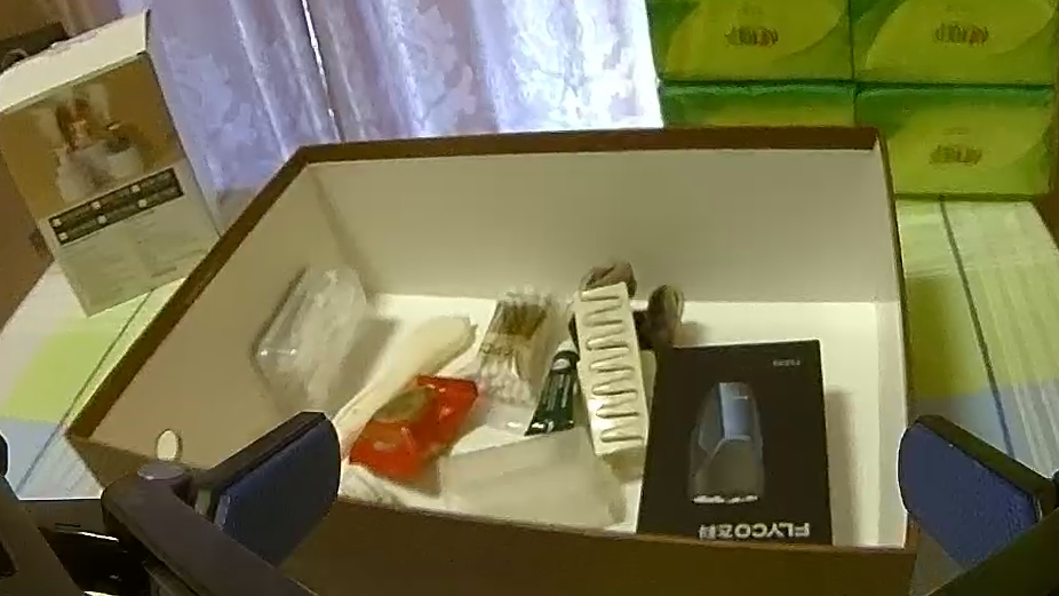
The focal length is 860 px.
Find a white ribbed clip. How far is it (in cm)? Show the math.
Location: (612, 375)
Edge pixels: (598, 287), (625, 464)
Size in the image = √((625 − 598)² + (464 − 287)²) = 179 px
True size ≈ 8.8 cm
Distance from the camera = focal length × true size / size in the image = 860 × 8.8 / 179 = 42.3 cm
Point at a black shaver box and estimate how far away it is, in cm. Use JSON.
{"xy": [738, 438], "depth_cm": 36.0}
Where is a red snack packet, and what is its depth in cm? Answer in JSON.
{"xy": [417, 421], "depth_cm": 42.5}
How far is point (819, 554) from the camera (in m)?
0.23
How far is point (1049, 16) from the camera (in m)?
0.46
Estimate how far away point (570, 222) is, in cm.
48.8
